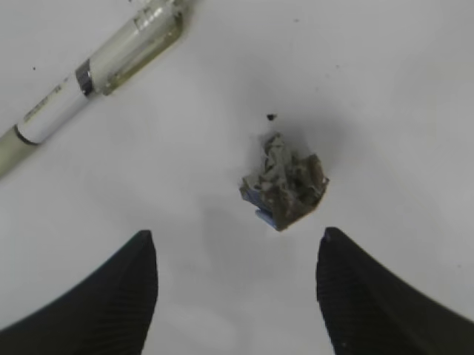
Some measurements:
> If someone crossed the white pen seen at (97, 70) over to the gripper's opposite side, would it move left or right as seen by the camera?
right
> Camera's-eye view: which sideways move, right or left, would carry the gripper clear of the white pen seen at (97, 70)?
right
